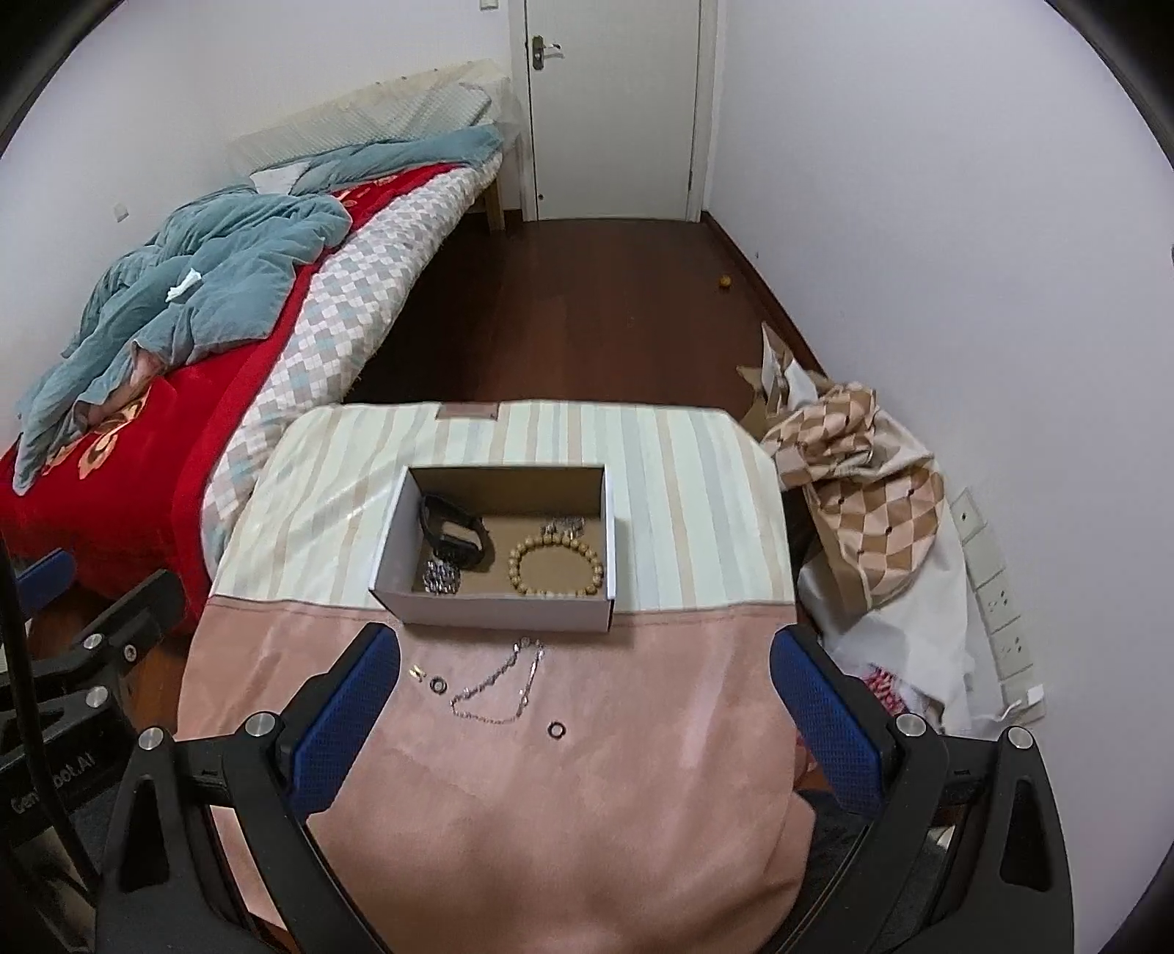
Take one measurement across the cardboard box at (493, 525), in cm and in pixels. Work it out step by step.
Actual span ≈ 13.5 cm
Opposite edges: (492, 629), (494, 467)
Span in the image = √((494 − 492)² + (629 − 467)²) = 162 px
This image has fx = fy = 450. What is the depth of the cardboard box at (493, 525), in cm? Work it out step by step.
Depth = focal length × actual span / span in the image = 450 × 13.5 / 162 = 37.5 cm
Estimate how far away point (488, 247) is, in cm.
182.2
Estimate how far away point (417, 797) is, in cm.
27.3
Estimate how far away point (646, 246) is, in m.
1.81
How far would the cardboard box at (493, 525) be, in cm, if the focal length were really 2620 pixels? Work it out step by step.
Depth = focal length × actual span / span in the image = 2620 × 13.5 / 162 = 218.3 cm
